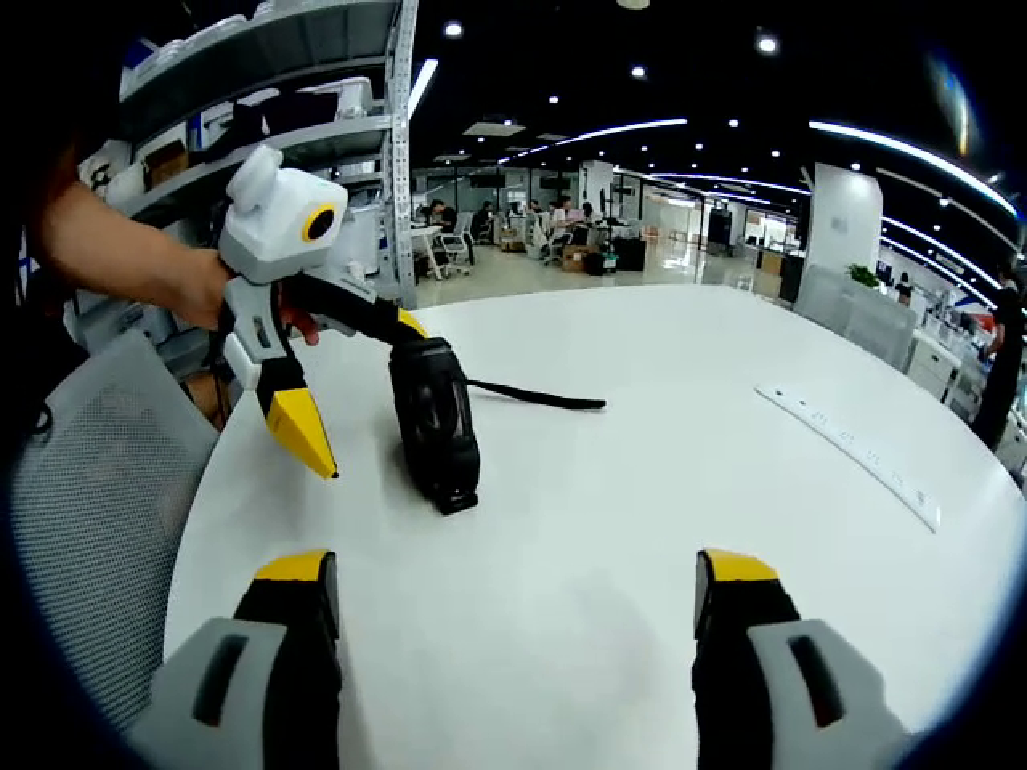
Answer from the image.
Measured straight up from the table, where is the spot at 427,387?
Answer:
73 millimetres
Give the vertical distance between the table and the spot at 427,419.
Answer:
58 millimetres
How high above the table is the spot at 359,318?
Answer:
93 millimetres
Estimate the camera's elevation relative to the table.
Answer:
165 millimetres
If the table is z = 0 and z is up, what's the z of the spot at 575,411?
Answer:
0 millimetres
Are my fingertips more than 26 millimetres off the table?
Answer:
Yes
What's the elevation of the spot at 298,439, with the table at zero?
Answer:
81 millimetres
